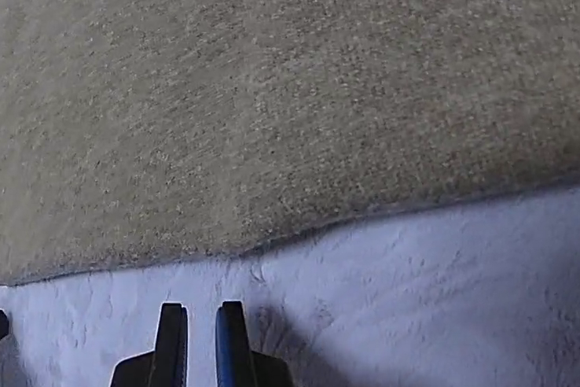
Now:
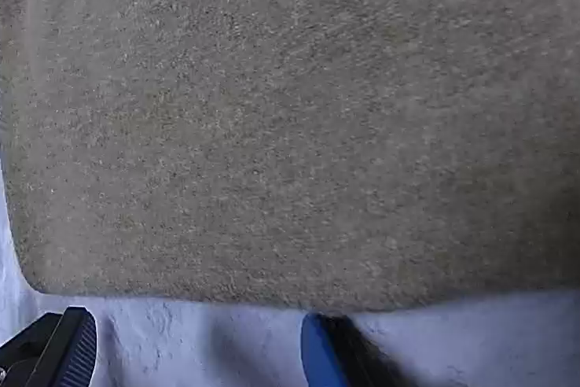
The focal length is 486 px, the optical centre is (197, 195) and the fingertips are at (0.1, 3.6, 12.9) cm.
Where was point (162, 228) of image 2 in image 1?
[89, 207]
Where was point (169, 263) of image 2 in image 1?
[95, 234]
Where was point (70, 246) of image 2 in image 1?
[16, 237]
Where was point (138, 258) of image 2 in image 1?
[71, 234]
